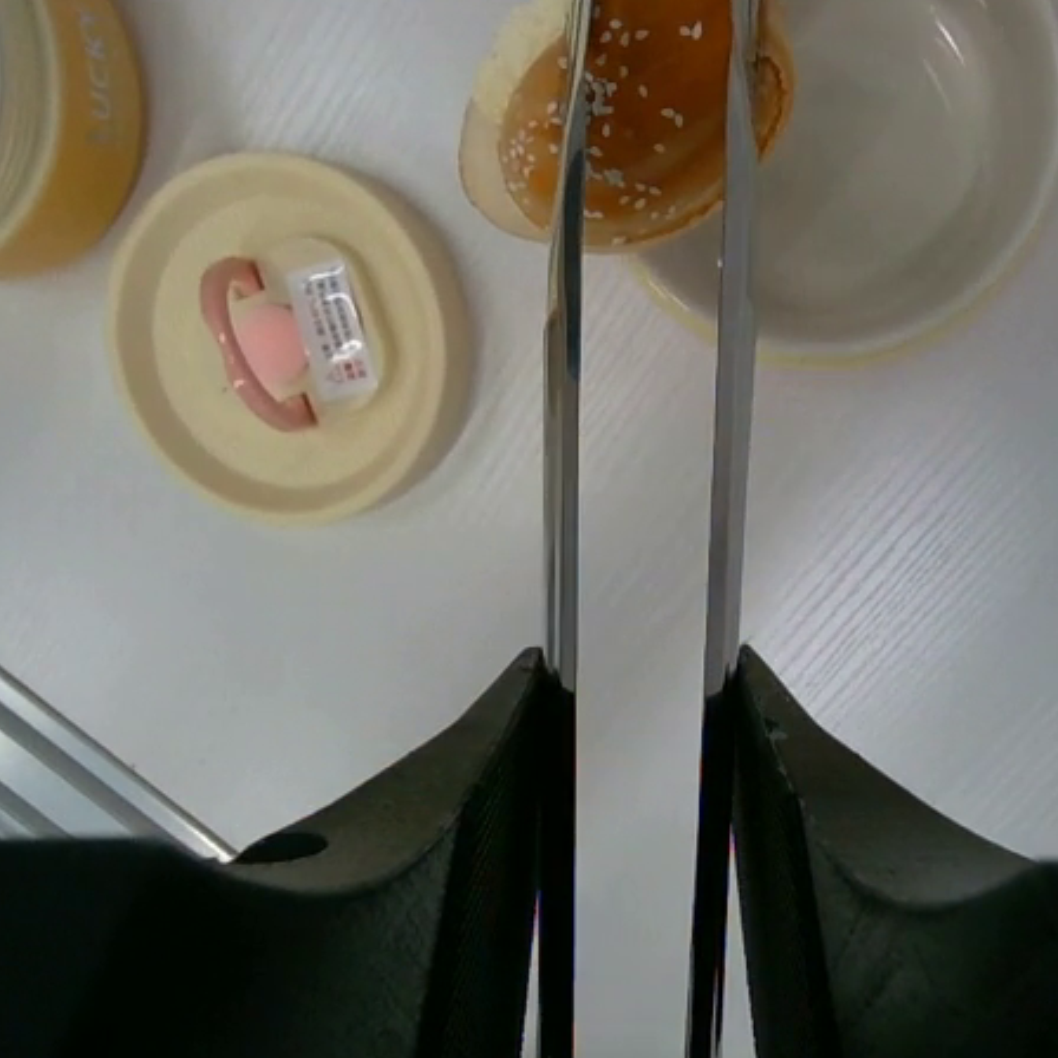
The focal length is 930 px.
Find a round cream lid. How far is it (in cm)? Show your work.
Location: (253, 206)
Endpoints: (290, 157), (290, 520)
Size in the image = 520 - 157 = 363 px
True size ≈ 11.1 cm
Distance = focal length * true size / size in the image = 930 * 11.1 / 363 = 28.4 cm
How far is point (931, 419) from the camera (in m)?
0.278
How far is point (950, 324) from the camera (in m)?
0.271
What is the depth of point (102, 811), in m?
0.355
